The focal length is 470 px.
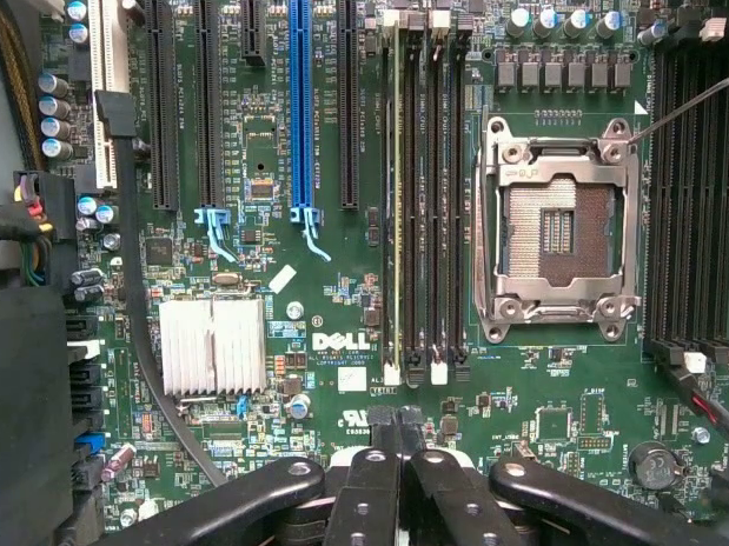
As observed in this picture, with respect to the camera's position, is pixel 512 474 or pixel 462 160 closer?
pixel 512 474

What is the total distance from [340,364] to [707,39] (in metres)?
0.213

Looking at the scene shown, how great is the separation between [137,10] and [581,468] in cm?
29.3

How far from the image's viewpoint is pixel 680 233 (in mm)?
213

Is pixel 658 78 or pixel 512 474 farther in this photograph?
pixel 658 78

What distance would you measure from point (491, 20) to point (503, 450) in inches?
7.94

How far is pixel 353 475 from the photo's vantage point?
0.321 ft

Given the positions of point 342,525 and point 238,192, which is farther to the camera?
point 238,192

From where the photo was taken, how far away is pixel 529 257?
214 mm

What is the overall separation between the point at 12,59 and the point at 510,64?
8.30 inches

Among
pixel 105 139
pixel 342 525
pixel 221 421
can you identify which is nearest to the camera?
pixel 342 525

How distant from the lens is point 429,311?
214 millimetres

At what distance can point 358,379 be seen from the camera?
8.63 inches

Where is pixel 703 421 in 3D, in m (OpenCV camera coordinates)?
(0.168, 0.074, 0.224)

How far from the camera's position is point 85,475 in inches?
8.17

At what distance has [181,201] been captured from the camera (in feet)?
0.697

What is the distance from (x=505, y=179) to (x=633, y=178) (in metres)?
0.061

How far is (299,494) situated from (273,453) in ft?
0.458

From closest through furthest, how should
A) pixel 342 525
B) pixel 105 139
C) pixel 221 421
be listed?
pixel 342 525 → pixel 105 139 → pixel 221 421

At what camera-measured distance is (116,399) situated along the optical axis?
21.8cm

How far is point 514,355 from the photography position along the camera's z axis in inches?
8.66

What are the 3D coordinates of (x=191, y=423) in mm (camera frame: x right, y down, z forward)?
(-82, 71, 219)

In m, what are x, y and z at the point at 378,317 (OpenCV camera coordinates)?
(0.007, 0.021, 0.216)
